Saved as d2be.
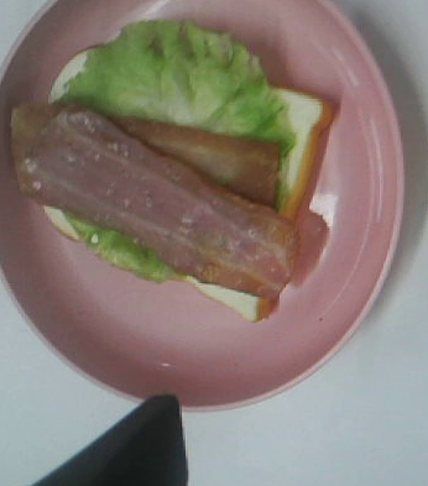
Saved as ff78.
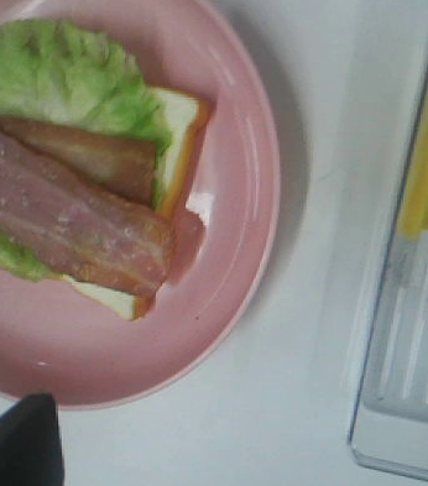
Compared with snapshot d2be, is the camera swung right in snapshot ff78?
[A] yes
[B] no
[A] yes
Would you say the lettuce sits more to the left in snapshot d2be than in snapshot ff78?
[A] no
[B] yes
[A] no
